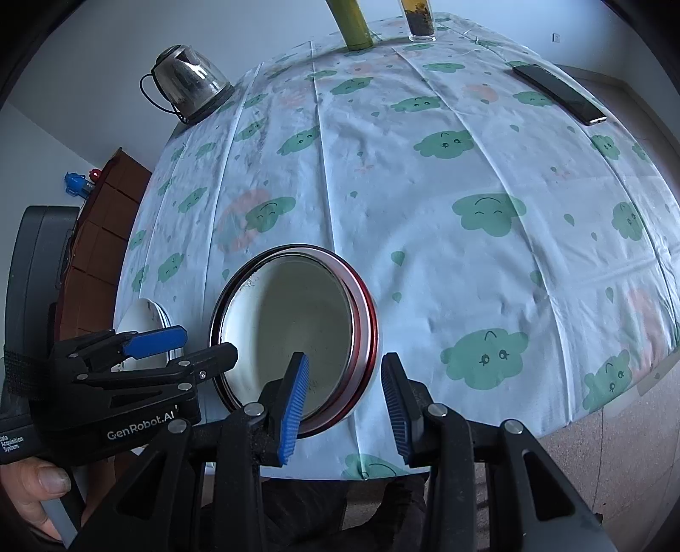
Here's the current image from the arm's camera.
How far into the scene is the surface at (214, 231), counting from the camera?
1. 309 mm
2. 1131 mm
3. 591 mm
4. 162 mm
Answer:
1.
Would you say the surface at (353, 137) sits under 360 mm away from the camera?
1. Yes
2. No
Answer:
1.
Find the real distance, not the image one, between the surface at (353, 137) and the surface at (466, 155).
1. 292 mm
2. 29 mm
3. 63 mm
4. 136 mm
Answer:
4.
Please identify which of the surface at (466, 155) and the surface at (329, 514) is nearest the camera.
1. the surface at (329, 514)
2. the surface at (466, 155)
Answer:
2.
